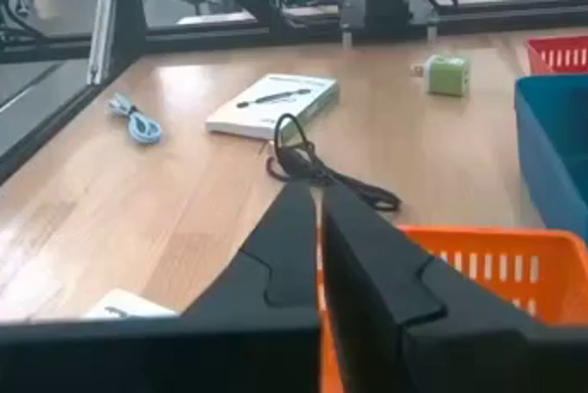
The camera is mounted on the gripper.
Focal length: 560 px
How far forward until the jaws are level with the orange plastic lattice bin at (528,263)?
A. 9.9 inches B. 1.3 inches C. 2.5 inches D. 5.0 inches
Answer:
D
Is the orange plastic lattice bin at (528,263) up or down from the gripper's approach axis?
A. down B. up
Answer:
A
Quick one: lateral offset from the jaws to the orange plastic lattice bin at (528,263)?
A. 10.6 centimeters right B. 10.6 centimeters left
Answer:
A
